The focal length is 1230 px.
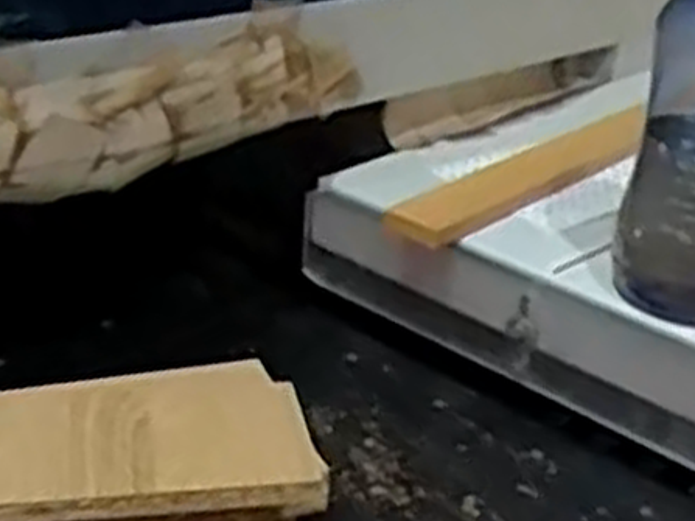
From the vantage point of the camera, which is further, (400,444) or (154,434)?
(400,444)

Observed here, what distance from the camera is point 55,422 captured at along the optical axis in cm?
59.8

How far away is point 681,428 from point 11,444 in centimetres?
39.3

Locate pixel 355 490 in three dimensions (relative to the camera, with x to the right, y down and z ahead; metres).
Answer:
(0.005, 0.137, 0.735)

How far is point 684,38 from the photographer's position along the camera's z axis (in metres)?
0.681

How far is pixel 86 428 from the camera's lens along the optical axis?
59.1 centimetres

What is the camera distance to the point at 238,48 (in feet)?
2.553

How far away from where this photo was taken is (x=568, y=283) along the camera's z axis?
775 mm

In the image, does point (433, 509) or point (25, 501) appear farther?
point (433, 509)

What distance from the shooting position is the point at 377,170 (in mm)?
923

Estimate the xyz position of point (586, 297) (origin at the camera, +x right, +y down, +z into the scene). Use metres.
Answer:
(0.151, 0.024, 0.763)

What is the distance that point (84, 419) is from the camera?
0.596 meters

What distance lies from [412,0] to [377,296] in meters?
0.215

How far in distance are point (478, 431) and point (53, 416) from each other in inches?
12.06

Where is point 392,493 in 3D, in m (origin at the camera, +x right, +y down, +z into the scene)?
(0.028, 0.141, 0.743)

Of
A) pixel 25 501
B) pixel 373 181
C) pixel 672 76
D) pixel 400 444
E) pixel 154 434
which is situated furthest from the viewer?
pixel 373 181

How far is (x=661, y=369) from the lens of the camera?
0.735 m

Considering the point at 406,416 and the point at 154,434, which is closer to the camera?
the point at 154,434

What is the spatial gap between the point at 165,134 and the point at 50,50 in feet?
0.305

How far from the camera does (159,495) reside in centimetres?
57.1

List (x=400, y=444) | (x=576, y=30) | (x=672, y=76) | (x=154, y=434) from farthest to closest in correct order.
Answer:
(x=576, y=30), (x=400, y=444), (x=672, y=76), (x=154, y=434)

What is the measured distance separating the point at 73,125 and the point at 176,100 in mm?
77

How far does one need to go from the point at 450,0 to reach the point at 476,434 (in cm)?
32.0
